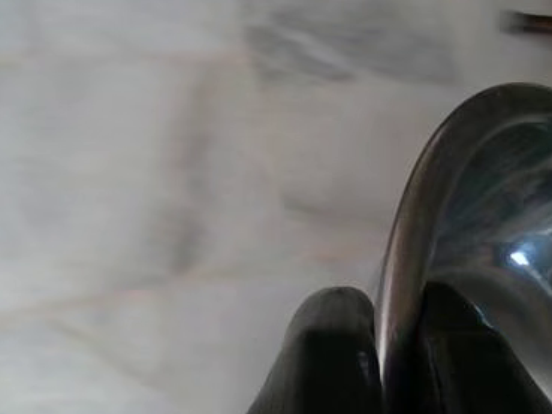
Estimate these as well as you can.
So how far away from us is the spot at pixel [99, 175] in this picture? Use centimetres. A rough figure will do. Reply in plain English.
Its depth is about 75 cm.
Taking depth into account, what's the distance between the spot at pixel [455, 45] and the spot at pixel [365, 387]? Use centimetres. A rough figure will do. Reply in plain English.
The distance is about 79 cm.
how far away is the spot at pixel [75, 144] from the spot at pixel [406, 73]
Use centimetres. A rough figure will do. Reply in plain English.
Close to 41 cm.
Give an estimate of the distance between the spot at pixel [99, 175] and the spot at pixel [319, 205]. Use centimetres. A rough figure will do. Reply in plain English.
Around 26 cm.
Does the camera see the spot at pixel [477, 354] from a shorter distance than the spot at pixel [455, 45]? Yes or no?
Yes
